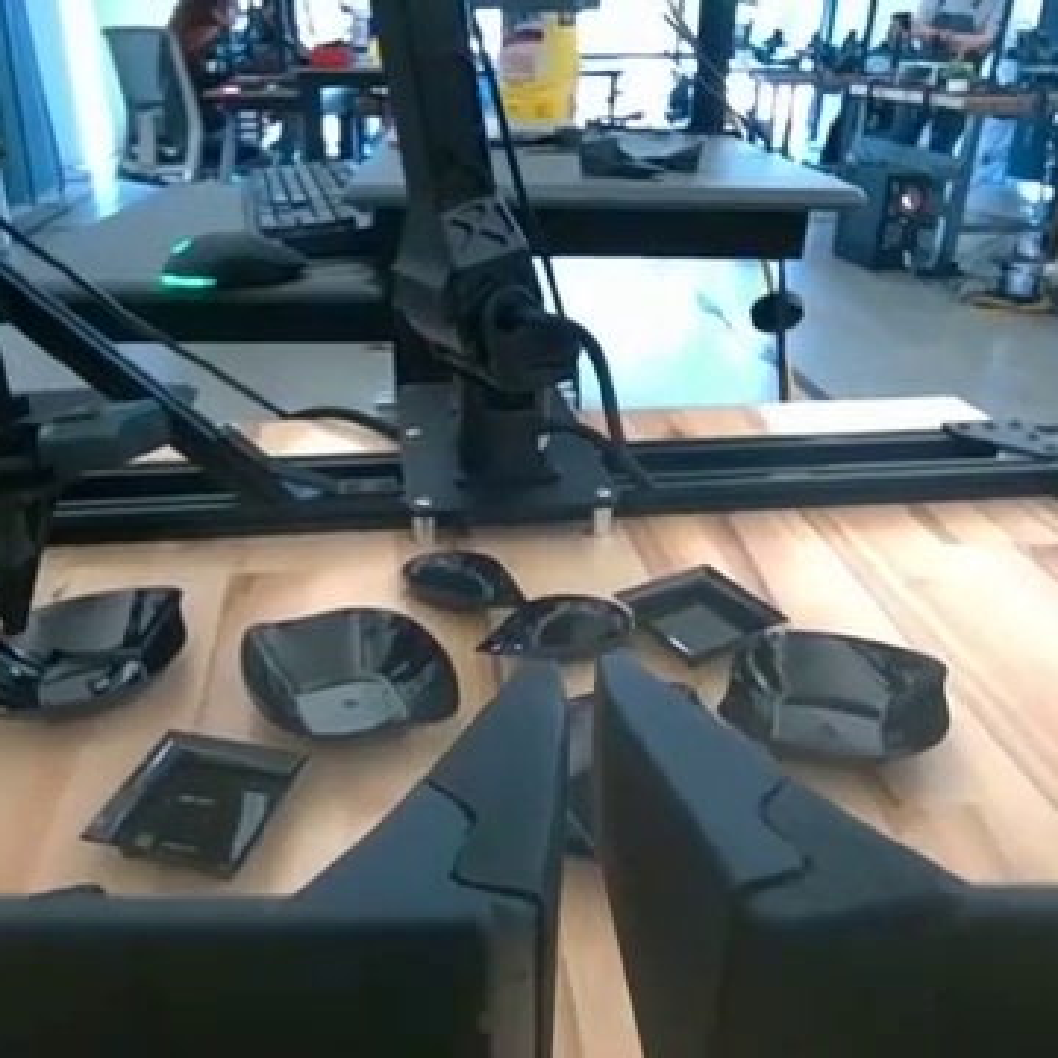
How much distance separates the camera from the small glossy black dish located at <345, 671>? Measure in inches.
About 16.7 inches

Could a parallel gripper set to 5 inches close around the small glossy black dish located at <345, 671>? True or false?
True

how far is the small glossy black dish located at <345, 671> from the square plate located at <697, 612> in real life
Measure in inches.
About 7.0 inches

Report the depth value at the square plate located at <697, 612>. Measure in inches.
About 18.9 inches

